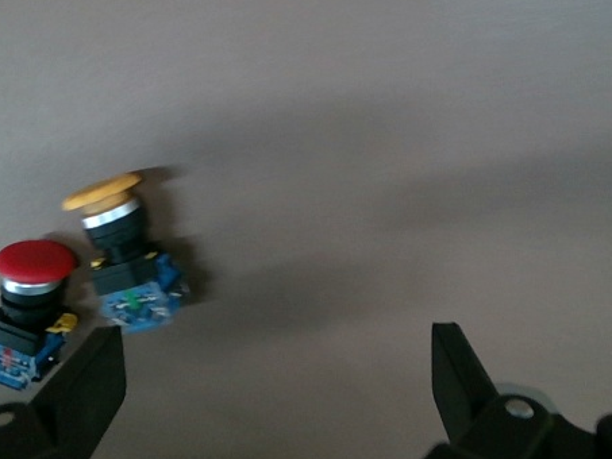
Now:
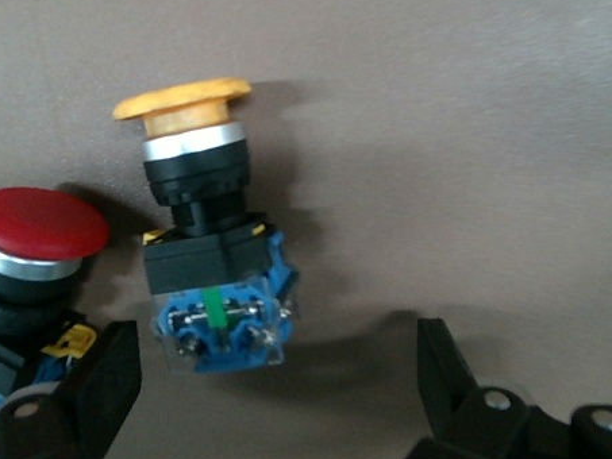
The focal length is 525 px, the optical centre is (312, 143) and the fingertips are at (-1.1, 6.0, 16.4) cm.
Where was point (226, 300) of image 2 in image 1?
[137, 295]
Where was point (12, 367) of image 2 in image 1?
[31, 341]
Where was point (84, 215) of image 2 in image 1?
[59, 254]
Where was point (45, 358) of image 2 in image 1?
[48, 334]
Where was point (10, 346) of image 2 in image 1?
[28, 330]
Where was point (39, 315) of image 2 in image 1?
[42, 311]
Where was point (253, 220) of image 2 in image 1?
[148, 251]
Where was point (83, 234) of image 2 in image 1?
[59, 265]
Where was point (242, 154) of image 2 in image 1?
[139, 216]
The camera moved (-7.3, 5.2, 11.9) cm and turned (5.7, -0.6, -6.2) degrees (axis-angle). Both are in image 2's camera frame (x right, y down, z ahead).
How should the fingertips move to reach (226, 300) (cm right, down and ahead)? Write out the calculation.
In image 1: (137, 295)
Lens distortion: small
Corrected for the turn = (137, 295) rotated by (-5.7, 0.6, 6.2) degrees = (119, 332)
Parallax in x = 119 − 226 = -107 px
Pixels from centre = 119 − 312 = -193 px
Depth = (focal length × move right − pixels from centre × move ahead) / parallax = (525 × (-7.3) − (-193) × 11.9) / (-107) = (-3832.5 − (-2296.7)) / (-107) = -1535.8 / (-107) = 14.4 cm
Right of the camera = (x − centre x) × depth / focal length = (226 − 312) × 14.4 / 525 = -2.4 cm
Down from the camera = (y − centre y) × depth / focal length = (300 − 143) × 14.4 / 525 = 4.3 cm
From the fingertips = (right, down, depth) − fingertips = (-2.4, 4.3, 14.4) − (-1.1, 6.0, 16.4) = (-1.3, -1.7, -2.0) cm
Between the fingers? no
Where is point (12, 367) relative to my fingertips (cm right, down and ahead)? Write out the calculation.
In image 1: (31, 341)
Lens distortion: small
Corrected for the turn = (31, 341) rotated by (-5.7, 0.6, 6.2) degrees = (3, 369)
Parallax in x = 3 − 12 = -9 px, too small to triangulate
Estimated depth ≈ 15.2 cm
Right of the camera ≈ -8.8 cm
Down from the camera ≈ 6.6 cm
From the fingertips = (right, down, depth) − fingertips = (-8.8, 6.6, 15.2) − (-1.1, 6.0, 16.4) = (-7.7, 0.6, -1.2) cm
Between the fingers? no
